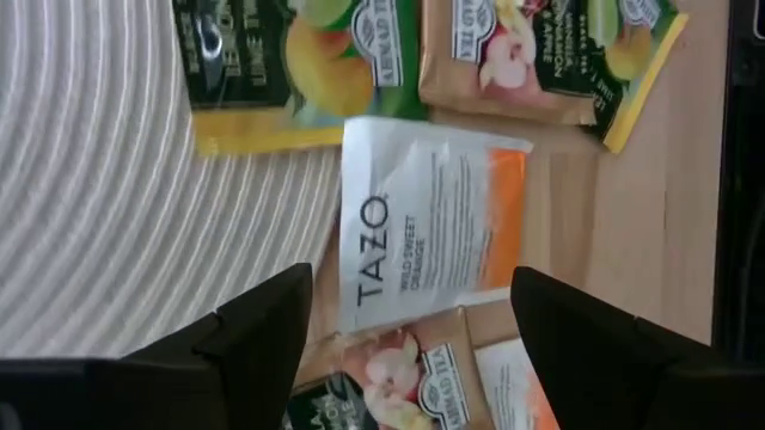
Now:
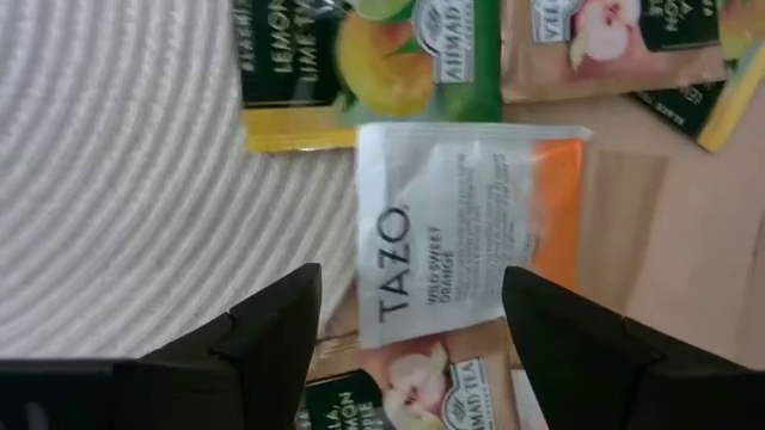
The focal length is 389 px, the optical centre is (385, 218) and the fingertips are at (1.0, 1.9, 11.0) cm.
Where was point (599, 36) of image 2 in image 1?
[504, 67]
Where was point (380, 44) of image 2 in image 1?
[325, 49]
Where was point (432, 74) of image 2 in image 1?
[370, 78]
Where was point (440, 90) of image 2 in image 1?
[378, 92]
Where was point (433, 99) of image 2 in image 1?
[373, 101]
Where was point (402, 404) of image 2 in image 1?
[381, 397]
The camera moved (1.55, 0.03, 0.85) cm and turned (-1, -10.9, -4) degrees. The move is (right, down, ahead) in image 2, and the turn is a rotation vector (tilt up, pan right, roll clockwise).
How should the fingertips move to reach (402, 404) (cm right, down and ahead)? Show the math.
Match in image 1: (381, 397)
Lens distortion: small
Corrected for the turn = (381, 397) rotated by (1, 10.9, 4) degrees = (443, 393)
Shift in x = 443 - 402 = 41 px
Pixels from centre = 443 - 385 = 58 px
Depth = (focal length × move right - pixels from centre × move ahead) / shift = (389 × 1.55 - 58 × 0.85) / 41 = (602.95 - 49.3) / 41 = 553.65 / 41 = 13.5 cm
Right of the camera = (x - centre x) × depth / focal length = (402 - 385) × 13.5 / 389 = 0.6 cm
Down from the camera = (y - centre y) × depth / focal length = (404 - 218) × 13.5 / 389 = 6.5 cm
Offset = (right, down, depth) - fingertips = (0.6, 6.5, 13.5) - (1.0, 1.9, 11.0) = (-0.4, 4.6, 2.5) cm
Between the fingers? no
